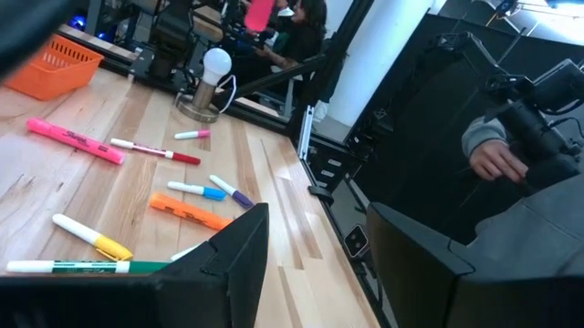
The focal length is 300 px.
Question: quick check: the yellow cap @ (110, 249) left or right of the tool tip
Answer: left

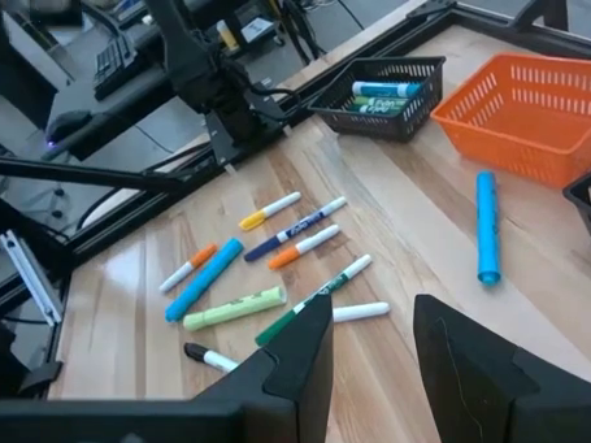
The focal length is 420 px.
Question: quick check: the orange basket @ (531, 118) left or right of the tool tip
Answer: right

